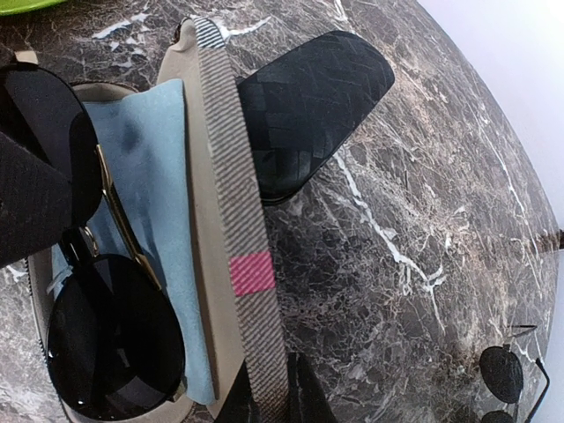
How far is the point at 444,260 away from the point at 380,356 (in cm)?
10.2

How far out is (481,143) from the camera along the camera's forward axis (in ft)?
0.99

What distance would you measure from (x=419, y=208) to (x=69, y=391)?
0.24 meters

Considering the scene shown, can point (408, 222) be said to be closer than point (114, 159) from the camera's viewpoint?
No

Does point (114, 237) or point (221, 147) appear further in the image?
point (114, 237)

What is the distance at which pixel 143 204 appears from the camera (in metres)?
0.12

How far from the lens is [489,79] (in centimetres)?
37.2

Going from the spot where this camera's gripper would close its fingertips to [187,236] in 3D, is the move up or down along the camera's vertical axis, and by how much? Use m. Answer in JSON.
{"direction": "up", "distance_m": 0.043}

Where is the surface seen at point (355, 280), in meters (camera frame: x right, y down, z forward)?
(0.051, 0.042, 0.179)

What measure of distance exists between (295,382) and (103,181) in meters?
0.09

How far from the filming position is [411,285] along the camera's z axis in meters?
0.20

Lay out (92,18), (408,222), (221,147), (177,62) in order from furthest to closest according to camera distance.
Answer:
(408,222)
(92,18)
(177,62)
(221,147)

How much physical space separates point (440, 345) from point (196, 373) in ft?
0.65

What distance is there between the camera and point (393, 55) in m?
0.26

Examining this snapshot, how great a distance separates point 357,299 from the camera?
0.18 m

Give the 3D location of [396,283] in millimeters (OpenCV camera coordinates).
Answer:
(84, 49, 193)

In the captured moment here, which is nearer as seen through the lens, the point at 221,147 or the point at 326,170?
the point at 221,147

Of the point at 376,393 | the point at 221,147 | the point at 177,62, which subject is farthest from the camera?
the point at 376,393

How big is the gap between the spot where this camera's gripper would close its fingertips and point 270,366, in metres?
0.03

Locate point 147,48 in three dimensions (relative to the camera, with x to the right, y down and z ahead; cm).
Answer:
(-7.6, -9.9, 15.3)

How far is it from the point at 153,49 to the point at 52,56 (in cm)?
6.3

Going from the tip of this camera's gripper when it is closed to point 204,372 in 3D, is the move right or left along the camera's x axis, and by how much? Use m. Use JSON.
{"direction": "left", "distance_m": 0.027}

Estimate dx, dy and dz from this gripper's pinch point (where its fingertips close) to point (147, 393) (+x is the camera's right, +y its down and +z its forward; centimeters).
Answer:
(-4.9, 1.7, 0.1)

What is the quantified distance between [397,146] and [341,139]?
0.315 ft

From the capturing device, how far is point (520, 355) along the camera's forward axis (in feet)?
0.89

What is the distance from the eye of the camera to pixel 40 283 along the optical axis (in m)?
0.09

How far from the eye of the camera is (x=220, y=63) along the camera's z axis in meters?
0.08
